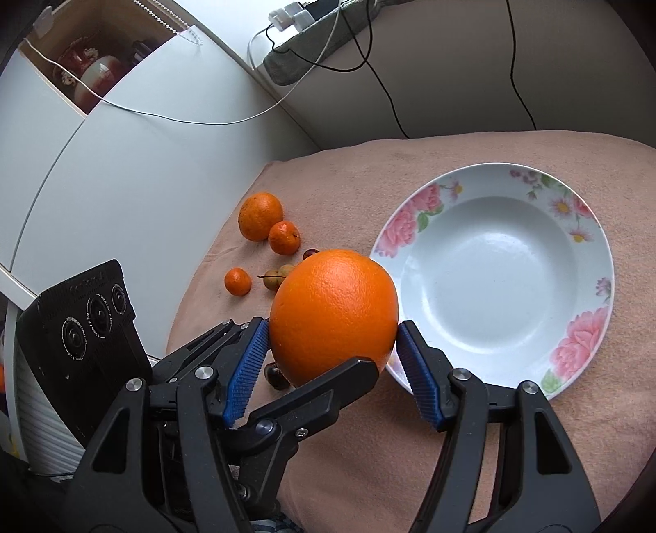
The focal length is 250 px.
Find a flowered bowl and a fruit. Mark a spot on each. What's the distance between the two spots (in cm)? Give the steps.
Flowered bowl: at (497, 260), depth ≈ 15.3 cm
Fruit: at (335, 308), depth ≈ 9.9 cm
Offset in the image plane ≈ 12.0 cm
Depth offset = 15.3 - 9.9 = 5.4 cm
Total distance = sqrt(offset in the image plane^2 + depth offset^2) = sqrt(12.0^2 + 5.4^2) = 13.2 cm
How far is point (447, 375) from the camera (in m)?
0.07
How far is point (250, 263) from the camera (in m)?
0.36
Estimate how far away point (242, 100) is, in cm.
44.8
